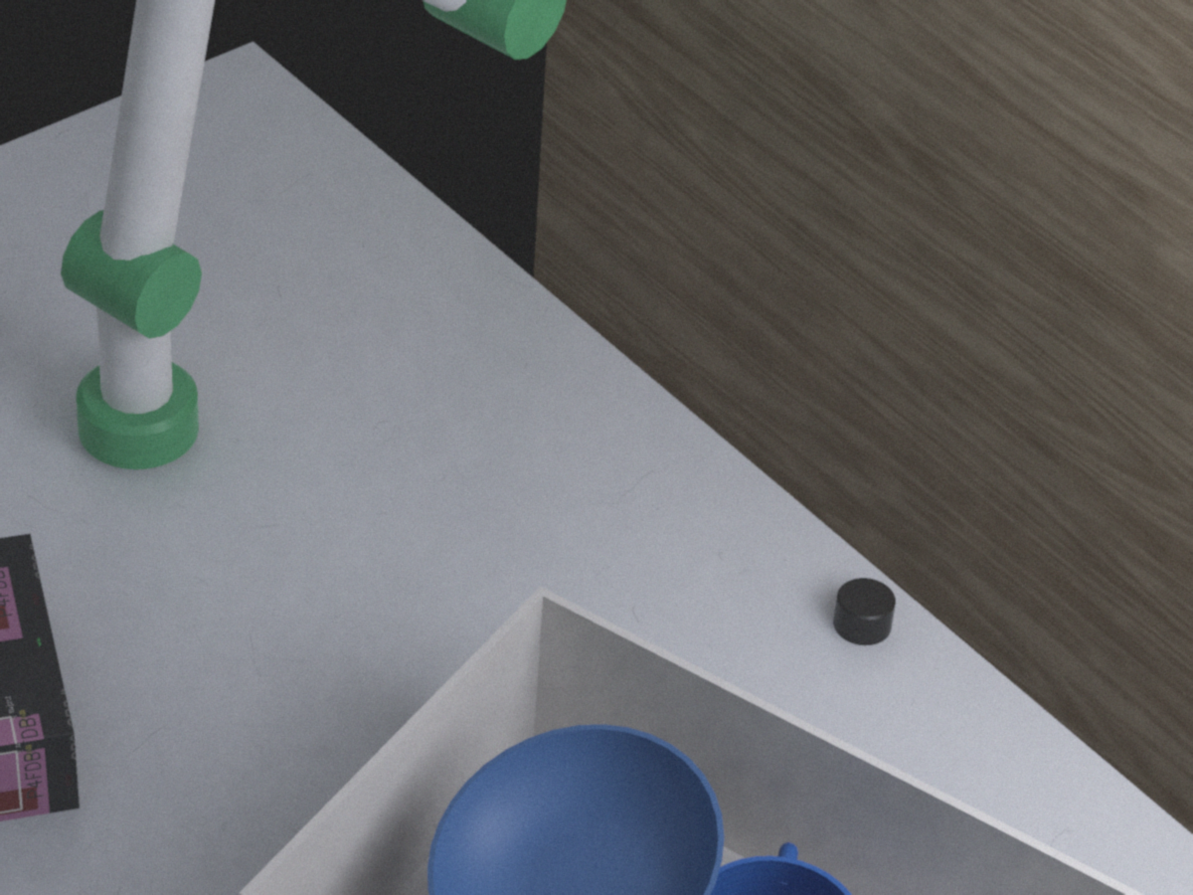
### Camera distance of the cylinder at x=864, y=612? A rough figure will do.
6 feet.

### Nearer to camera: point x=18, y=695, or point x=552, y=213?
Point x=18, y=695.

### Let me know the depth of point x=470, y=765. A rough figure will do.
6 feet.

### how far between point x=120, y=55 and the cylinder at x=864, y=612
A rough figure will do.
6 feet.

